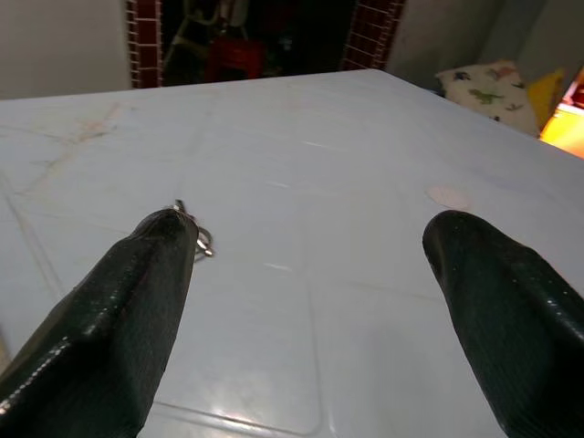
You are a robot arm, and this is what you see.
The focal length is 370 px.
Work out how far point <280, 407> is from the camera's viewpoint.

It's roughly 18cm from the lens.

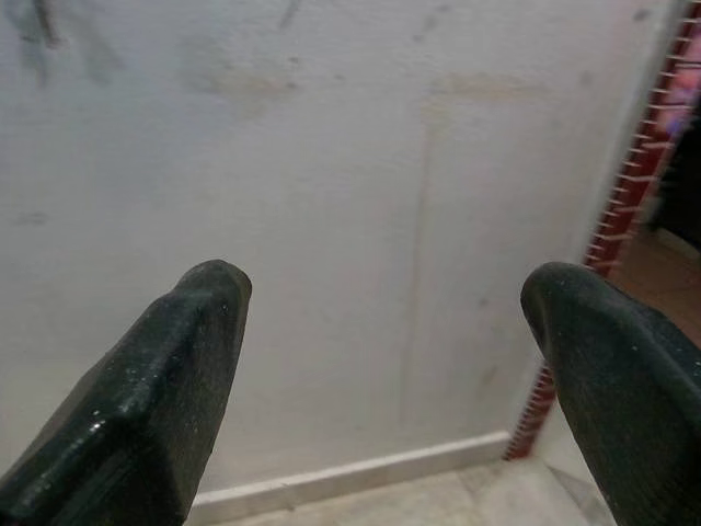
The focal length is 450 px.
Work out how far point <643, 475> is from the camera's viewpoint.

It's roughly 7cm from the lens.

